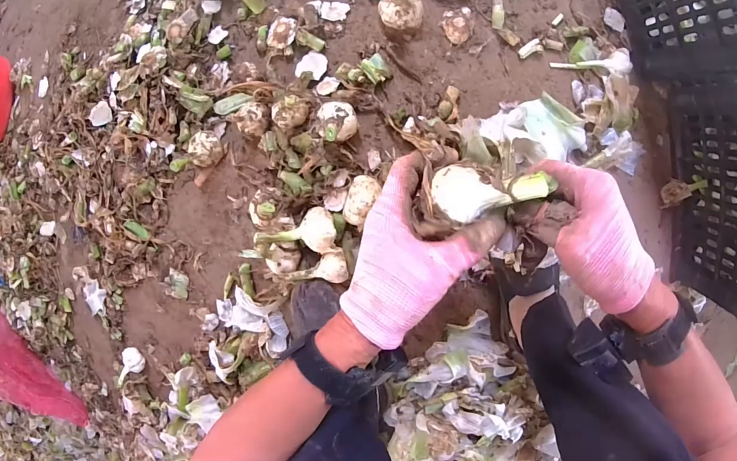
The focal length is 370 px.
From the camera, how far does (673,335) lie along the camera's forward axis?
17.9cm

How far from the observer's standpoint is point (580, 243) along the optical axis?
199 millimetres

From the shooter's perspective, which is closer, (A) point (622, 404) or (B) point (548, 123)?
(A) point (622, 404)

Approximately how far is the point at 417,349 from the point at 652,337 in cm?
34.5

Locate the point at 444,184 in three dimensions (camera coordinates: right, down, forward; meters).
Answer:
(0.051, -0.031, 0.241)

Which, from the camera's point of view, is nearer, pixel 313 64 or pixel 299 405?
pixel 299 405

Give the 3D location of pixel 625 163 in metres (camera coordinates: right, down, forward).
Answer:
(0.336, -0.099, 0.392)

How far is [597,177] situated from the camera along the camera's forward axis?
205mm

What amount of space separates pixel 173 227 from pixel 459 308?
1.422 feet

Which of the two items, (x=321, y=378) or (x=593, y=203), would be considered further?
(x=321, y=378)

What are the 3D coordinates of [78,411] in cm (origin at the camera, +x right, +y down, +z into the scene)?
(-74.0, 41.5, 60.8)

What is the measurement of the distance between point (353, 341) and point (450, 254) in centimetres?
8.5

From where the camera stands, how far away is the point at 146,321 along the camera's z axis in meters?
0.55

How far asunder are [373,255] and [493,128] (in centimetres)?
24.8

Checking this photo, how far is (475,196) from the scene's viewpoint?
23.9 centimetres

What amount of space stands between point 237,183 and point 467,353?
1.259 ft

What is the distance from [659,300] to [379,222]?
0.20 meters

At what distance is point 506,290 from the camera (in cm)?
40.6

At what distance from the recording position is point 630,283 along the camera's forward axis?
0.19 m

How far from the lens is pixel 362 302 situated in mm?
234

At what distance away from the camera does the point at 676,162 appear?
1.251ft
